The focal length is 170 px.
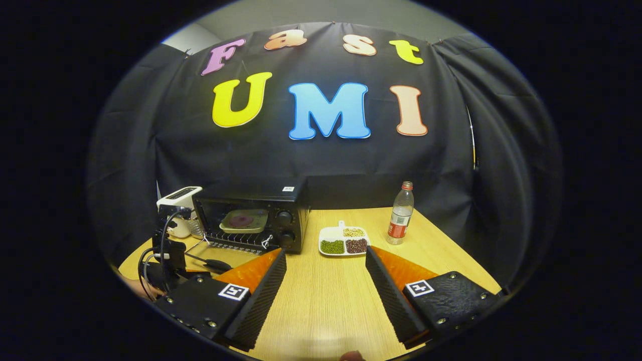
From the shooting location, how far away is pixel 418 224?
52.8 centimetres

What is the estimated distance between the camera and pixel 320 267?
35.2 cm

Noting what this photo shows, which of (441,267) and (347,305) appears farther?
(441,267)

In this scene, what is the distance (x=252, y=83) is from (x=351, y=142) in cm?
55.2

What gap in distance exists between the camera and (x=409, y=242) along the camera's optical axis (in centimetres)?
42.7

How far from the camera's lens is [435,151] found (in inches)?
23.53

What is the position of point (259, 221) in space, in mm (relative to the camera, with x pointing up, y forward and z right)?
(-127, 437, -187)

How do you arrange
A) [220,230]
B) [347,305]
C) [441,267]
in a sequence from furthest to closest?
[220,230] > [441,267] > [347,305]

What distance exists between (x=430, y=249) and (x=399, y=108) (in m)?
0.624

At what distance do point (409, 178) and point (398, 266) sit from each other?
0.639 metres

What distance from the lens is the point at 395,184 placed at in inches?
25.44

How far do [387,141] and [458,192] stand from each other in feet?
1.662

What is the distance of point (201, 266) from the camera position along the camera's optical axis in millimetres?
291

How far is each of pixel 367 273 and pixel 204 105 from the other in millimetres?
1040

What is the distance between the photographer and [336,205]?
68.8 cm

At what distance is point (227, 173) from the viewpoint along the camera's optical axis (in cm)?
67.0

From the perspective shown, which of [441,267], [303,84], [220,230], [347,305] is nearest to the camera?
[347,305]

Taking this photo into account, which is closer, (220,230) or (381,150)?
(220,230)

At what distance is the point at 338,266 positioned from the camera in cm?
35.4

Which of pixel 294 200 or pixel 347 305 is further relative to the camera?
pixel 294 200

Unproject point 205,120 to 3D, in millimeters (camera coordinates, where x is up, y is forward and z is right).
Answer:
(366, 586, -592)

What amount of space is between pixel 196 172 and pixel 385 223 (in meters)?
0.951

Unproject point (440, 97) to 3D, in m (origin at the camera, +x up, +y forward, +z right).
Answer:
(0.498, 0.533, 0.594)
